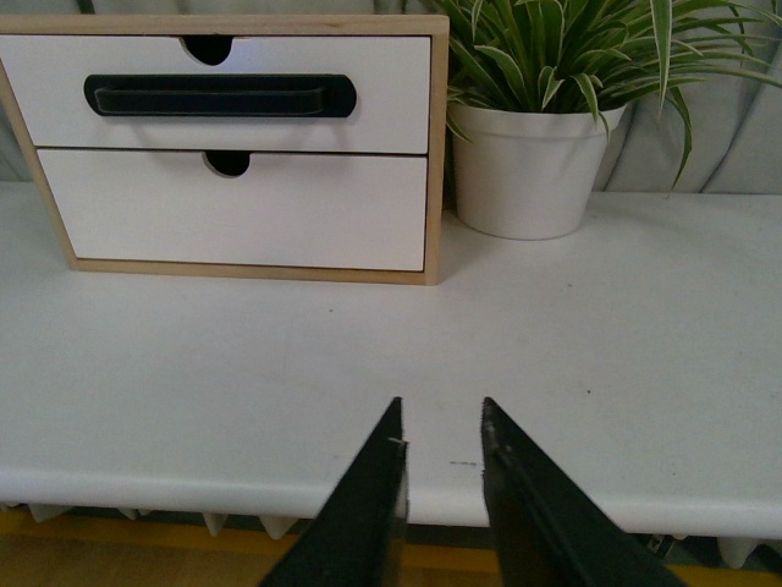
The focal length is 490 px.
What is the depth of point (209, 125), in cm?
36.7
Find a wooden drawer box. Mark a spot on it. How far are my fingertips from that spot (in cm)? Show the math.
Where the fingertips would meet: at (429, 408), depth ≈ 10.0 cm
Wooden drawer box: at (310, 190), depth ≈ 39.3 cm
Forward = object depth - fingertip depth = 39.3 - 10.0 = 29.3 cm
Right of the fingertips ≈ -7.3 cm
Down from the fingertips ≈ -11.1 cm
Distance = √(forward² + right² + down²) = √(29.3² + (-7.3)² + (-11.1)²) = 32.2 cm
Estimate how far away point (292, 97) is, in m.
0.326
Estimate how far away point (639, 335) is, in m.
0.373
